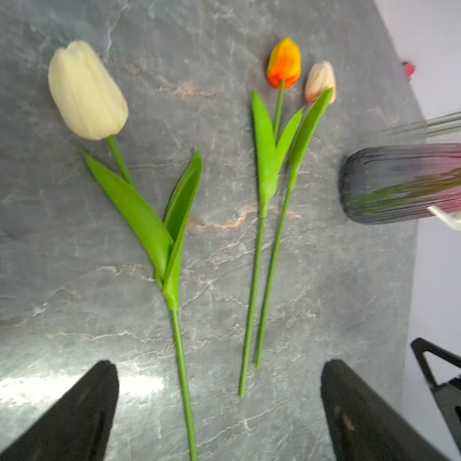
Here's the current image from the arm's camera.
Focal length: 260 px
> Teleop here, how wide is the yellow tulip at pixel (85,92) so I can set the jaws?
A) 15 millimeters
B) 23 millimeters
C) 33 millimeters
C
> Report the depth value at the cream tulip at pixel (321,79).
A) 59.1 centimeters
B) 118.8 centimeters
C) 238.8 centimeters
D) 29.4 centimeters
D
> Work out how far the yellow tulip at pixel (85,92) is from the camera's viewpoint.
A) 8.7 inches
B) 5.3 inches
B
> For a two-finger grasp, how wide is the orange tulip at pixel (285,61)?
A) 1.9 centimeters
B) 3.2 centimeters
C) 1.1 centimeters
B
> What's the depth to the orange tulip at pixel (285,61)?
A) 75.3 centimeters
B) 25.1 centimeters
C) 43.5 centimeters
B
